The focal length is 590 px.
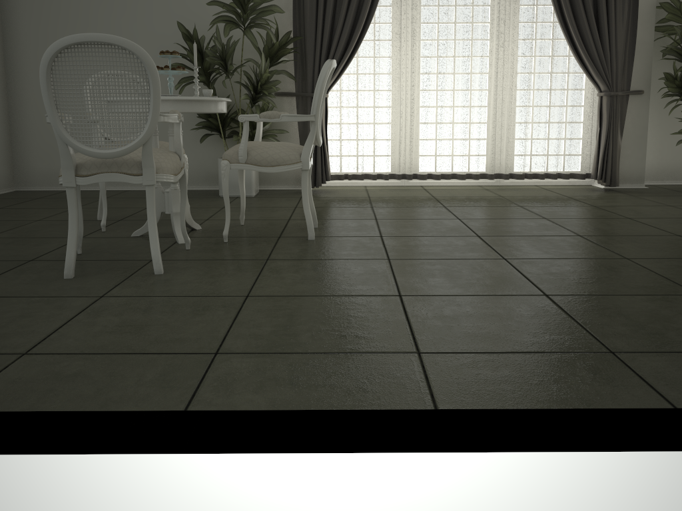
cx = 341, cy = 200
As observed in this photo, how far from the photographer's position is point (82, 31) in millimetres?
5781

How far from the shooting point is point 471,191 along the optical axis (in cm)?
574

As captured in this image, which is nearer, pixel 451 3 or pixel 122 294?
pixel 122 294

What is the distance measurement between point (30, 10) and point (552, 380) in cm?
599

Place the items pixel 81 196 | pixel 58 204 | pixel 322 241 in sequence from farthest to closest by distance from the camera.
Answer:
1. pixel 81 196
2. pixel 58 204
3. pixel 322 241

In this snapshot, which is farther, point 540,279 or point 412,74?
point 412,74

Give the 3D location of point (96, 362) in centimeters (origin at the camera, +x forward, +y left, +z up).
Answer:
(173, 72, -48)

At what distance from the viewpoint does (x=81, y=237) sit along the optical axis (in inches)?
122

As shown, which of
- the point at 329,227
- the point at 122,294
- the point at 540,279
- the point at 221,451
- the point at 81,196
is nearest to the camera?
the point at 221,451

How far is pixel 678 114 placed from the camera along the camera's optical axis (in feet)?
20.2

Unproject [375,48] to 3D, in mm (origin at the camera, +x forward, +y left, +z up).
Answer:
(5698, -339, 1472)

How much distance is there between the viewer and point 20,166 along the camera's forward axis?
5967 millimetres

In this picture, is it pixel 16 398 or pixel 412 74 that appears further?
pixel 412 74

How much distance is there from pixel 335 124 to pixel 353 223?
79.9 inches

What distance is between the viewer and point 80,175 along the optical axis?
2.62 meters

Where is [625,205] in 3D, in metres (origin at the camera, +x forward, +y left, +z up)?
(4.74, -2.29, -0.05)

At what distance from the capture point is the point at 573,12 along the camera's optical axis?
18.1 ft

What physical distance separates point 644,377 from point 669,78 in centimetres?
501

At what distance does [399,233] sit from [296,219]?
2.76 feet

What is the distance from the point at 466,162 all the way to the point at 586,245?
2649 mm

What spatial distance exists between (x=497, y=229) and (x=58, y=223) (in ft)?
9.70

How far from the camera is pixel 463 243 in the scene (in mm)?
3353

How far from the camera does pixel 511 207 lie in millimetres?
4662
